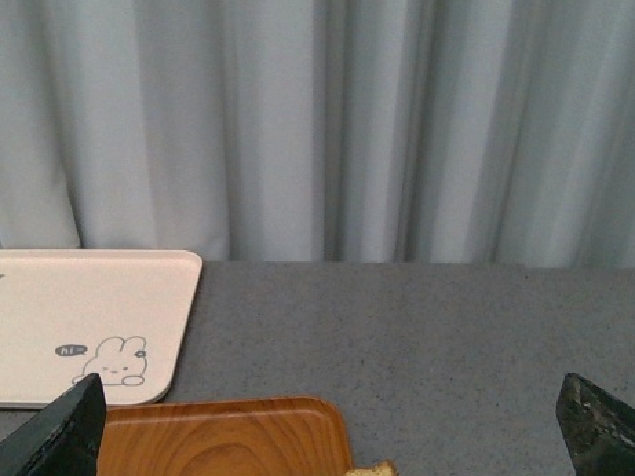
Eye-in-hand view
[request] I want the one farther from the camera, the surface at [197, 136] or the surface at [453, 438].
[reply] The surface at [197, 136]
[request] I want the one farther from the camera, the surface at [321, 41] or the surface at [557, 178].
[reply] The surface at [557, 178]
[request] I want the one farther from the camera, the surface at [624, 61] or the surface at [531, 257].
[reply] The surface at [531, 257]
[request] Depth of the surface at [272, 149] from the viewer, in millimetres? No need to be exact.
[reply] 638 mm
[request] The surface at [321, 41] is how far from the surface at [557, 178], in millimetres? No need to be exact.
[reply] 328 mm
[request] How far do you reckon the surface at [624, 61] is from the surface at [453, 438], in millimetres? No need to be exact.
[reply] 440 mm
